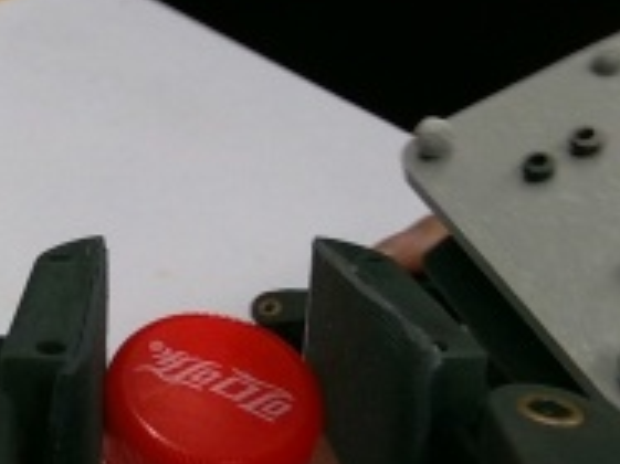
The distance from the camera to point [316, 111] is 547 millimetres.
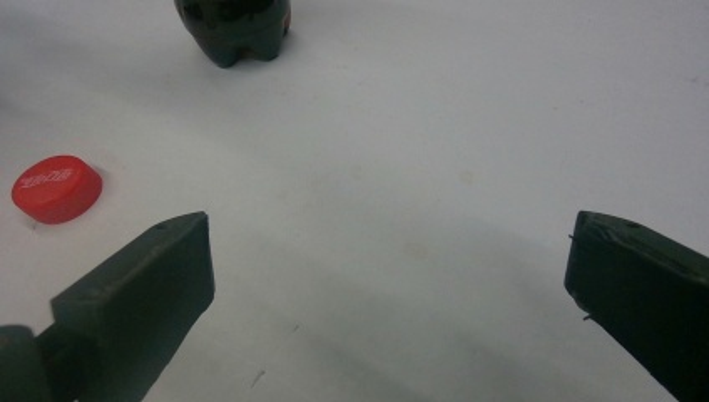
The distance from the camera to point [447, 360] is 117 millimetres.
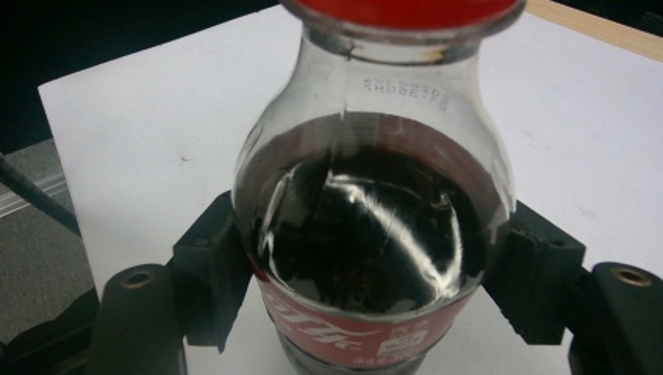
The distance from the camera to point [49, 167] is 1189 millimetres.
